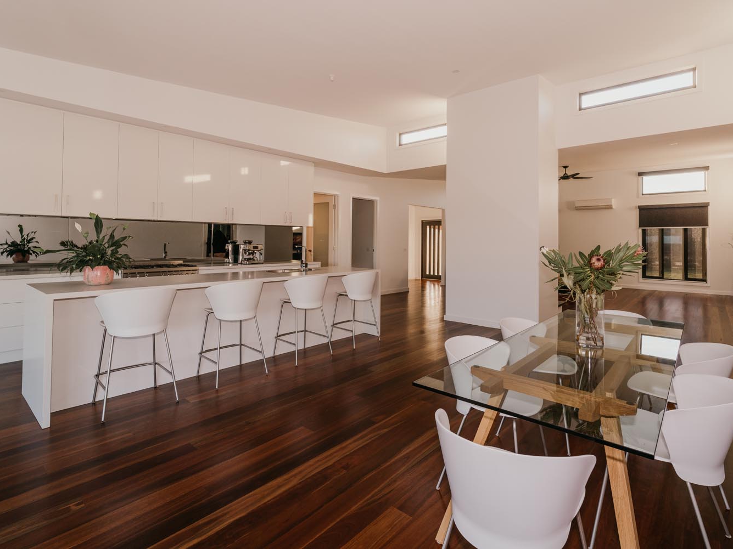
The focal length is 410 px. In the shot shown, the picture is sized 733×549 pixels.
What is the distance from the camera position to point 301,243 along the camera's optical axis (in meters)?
7.14

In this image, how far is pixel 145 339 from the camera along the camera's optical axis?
3327 millimetres

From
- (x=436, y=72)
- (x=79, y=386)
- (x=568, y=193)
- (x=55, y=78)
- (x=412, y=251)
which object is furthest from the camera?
(x=412, y=251)

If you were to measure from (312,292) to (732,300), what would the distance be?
9.23 metres

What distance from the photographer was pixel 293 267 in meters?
5.36

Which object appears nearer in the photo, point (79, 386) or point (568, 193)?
point (79, 386)

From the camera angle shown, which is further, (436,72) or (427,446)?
(436,72)

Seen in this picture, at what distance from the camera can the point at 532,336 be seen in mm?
2464

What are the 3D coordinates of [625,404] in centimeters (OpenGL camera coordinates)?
(91, -46, -144)

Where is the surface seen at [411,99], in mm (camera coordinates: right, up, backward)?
(671, 2629, -6113)

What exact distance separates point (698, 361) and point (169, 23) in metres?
4.89

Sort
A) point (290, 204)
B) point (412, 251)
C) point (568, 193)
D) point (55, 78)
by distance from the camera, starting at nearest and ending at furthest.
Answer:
1. point (55, 78)
2. point (290, 204)
3. point (568, 193)
4. point (412, 251)

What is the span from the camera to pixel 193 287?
3.32m

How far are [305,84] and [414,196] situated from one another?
5.07 meters

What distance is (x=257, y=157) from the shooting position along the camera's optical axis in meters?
6.21

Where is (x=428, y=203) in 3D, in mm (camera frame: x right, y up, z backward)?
(1555, 1802, -10278)

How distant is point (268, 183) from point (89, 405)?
418 centimetres

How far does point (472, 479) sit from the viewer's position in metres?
1.13

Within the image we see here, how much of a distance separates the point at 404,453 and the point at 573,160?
23.2 ft

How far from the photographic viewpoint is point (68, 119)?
4.48 meters

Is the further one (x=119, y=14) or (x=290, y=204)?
(x=290, y=204)

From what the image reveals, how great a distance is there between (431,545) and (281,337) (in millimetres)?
3064

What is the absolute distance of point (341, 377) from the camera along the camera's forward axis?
146 inches
